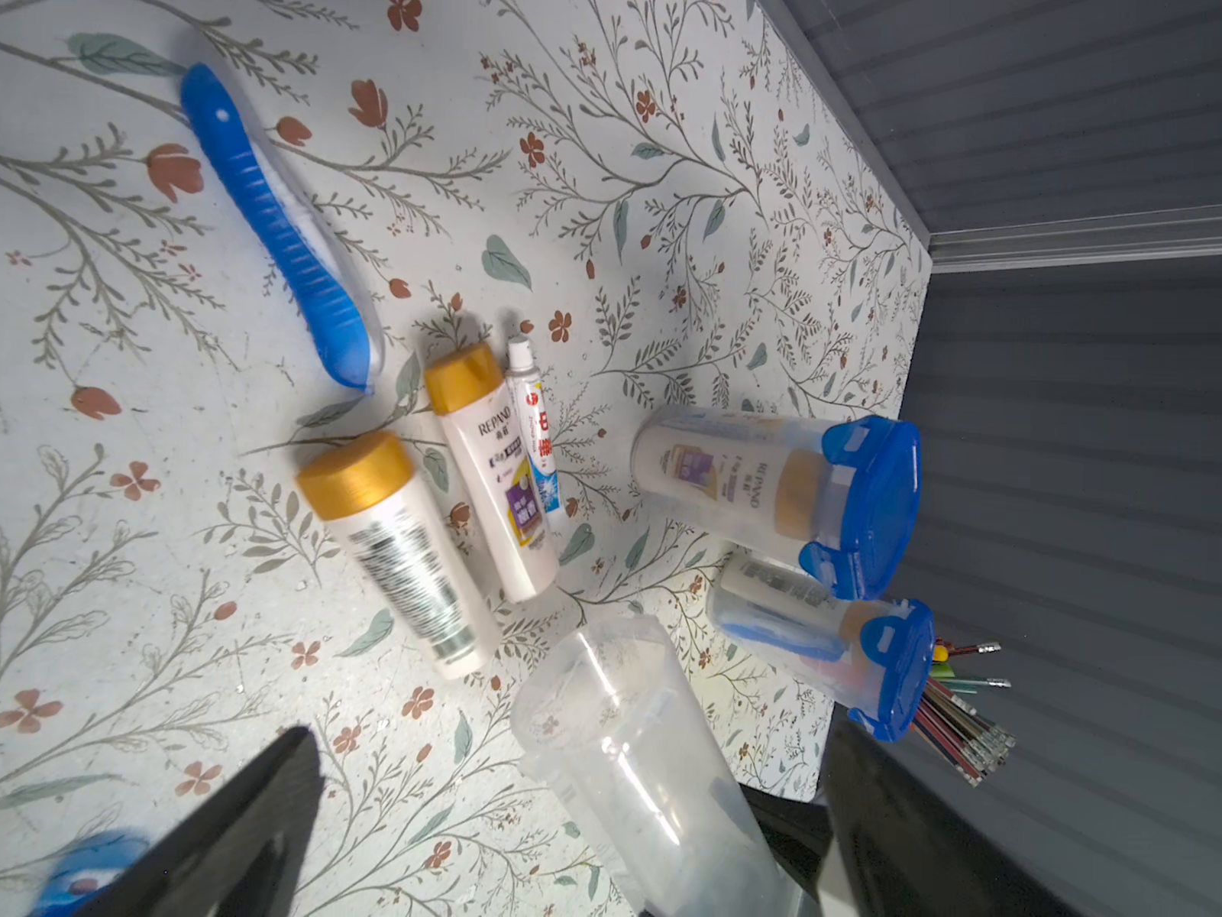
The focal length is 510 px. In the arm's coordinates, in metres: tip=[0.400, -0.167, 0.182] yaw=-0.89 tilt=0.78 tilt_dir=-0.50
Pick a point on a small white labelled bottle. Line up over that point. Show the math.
Small white labelled bottle: at (364, 485)
Spot straight below the gripper: (301, 530)
Gap right in the picture: about 0.012 m
Gap up in the picture: about 0.023 m
Picture right, in the arm's axes = (cos(yaw), sin(yaw)) = (cos(-0.89), sin(-0.89)) = (0.629, -0.777)
Picture up, in the arm's axes = (-sin(yaw), cos(yaw)) = (0.777, 0.629)
Move = gap right * picture right + gap up * picture up = 0.012 * (0.629, -0.777) + 0.023 * (0.777, 0.629) = (0.025, 0.005) m
Target = tip + move = (0.400, -0.167) + (0.025, 0.005) = (0.425, -0.162) m
Length of the move = sqrt(0.025^2 + 0.005^2) = 0.025 m
Lined up before the move (within 0.02 m)? 0.025 >= 0.02, so no
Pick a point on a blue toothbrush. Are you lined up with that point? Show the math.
Blue toothbrush: at (334, 300)
Spot straight below the gripper: (301, 530)
Gap right in the picture: about 0.014 m
Gap up in the picture: about 0.085 m
Picture right, in the arm's axes = (cos(yaw), sin(yaw)) = (cos(-0.89), sin(-0.89)) = (0.629, -0.777)
Picture up, in the arm's axes = (-sin(yaw), cos(yaw)) = (0.777, 0.629)
Move = gap right * picture right + gap up * picture up = 0.014 * (0.629, -0.777) + 0.085 * (0.777, 0.629) = (0.075, 0.043) m
Target = tip + move = (0.400, -0.167) + (0.075, 0.043) = (0.475, -0.124) m
Length of the move = sqrt(0.075^2 + 0.043^2) = 0.086 m
Lined up (within 0.02 m)? 0.086 >= 0.02, so no
